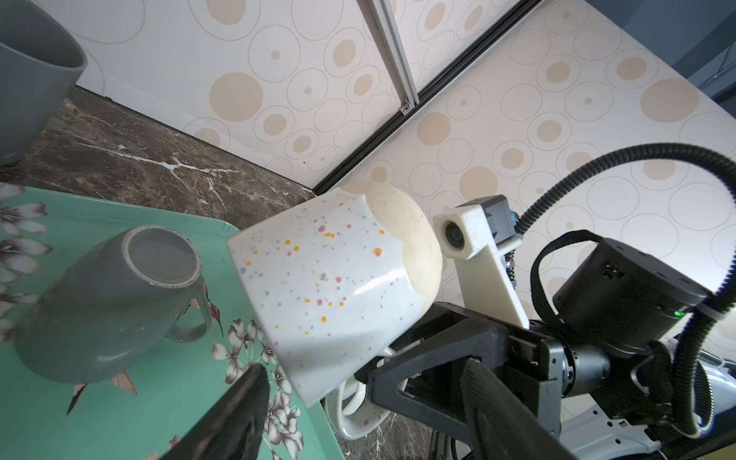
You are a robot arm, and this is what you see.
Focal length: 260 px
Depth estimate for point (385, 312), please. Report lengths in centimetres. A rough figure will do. 11 cm
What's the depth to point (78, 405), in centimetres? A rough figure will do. 18 cm
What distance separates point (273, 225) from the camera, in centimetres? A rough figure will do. 12 cm
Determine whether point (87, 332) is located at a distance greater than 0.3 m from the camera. No
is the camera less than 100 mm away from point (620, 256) No
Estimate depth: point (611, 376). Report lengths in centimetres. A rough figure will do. 20 cm
